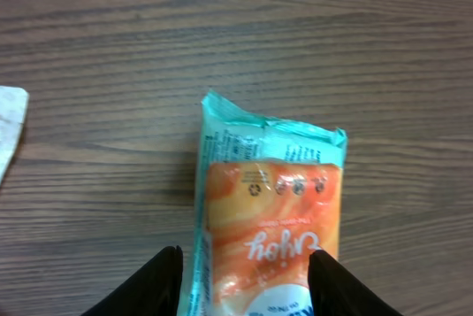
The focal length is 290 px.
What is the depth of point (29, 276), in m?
0.209
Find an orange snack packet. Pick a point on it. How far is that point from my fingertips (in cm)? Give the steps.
Where the fingertips would meet: at (247, 263), depth ≈ 9.5 cm
Orange snack packet: at (272, 200), depth ≈ 11.1 cm
Ahead = object depth - fingertip depth = 11.1 - 9.5 = 1.6 cm
Right of the fingertips ≈ 1.0 cm
Down from the fingertips ≈ -1.8 cm
Straight-line distance = sqrt(ahead^2 + right^2 + down^2) = sqrt(1.6^2 + 1.0^2 + (-1.8)^2) = 2.6 cm
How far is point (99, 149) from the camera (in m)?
0.220
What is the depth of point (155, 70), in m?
0.230
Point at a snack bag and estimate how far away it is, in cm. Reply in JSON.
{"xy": [247, 137], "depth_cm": 13.5}
